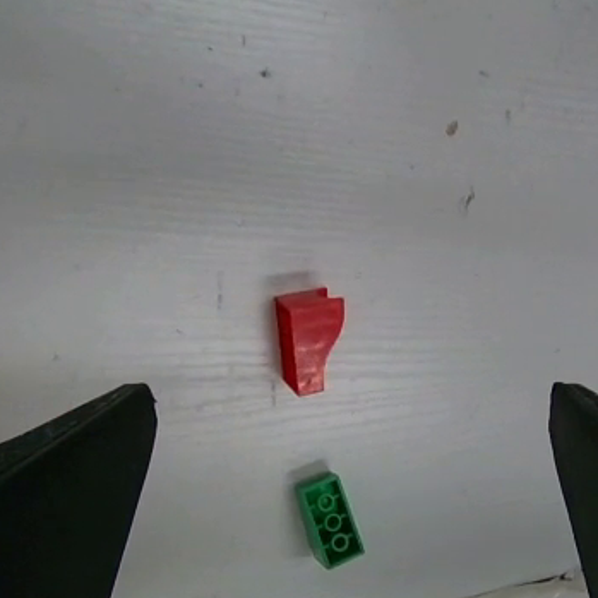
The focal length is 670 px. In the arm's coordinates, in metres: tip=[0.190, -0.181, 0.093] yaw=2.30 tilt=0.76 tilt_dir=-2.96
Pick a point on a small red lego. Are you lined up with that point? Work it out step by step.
Small red lego: pixel (309, 316)
Spot straight below the gripper: (242, 314)
Gap right in the picture: about 0.018 m
Gap up in the picture: about 0.000 m
Picture right, in the arm's axes = (cos(yaw), sin(yaw)) = (cos(2.30), sin(2.30)) = (-0.666, 0.746)
Picture up, in the arm's axes = (-sin(yaw), cos(yaw)) = (-0.746, -0.666)
Move = gap right * picture right + gap up * picture up = 0.018 * (-0.666, 0.746) + 0.000 * (-0.746, -0.666) = (-0.012, 0.013) m
New position = tip + move = (0.190, -0.181) + (-0.012, 0.013) = (0.178, -0.168) m
Length of the move = sqrt((-0.012)^2 + 0.013^2) = 0.018 m
Lined up (within 0.02 m)? 0.018 < 0.02, so yes
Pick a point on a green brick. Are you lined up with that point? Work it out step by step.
Green brick: pixel (324, 504)
Spot straight below the gripper: (242, 314)
Gap right in the picture: about 0.026 m
Gap up in the picture: about -0.076 m
Picture right, in the arm's axes = (cos(yaw), sin(yaw)) = (cos(2.30), sin(2.30)) = (-0.666, 0.746)
Picture up, in the arm's axes = (-sin(yaw), cos(yaw)) = (-0.746, -0.666)
Move = gap right * picture right + gap up * picture up = 0.026 * (-0.666, 0.746) + (-0.076) * (-0.746, -0.666) = (0.039, 0.070) m
New position = tip + move = (0.190, -0.181) + (0.039, 0.070) = (0.229, -0.111) m
Length of the move = sqrt(0.039^2 + 0.070^2) = 0.080 m
Lined up (within 0.02 m)? 0.080 >= 0.02, so no
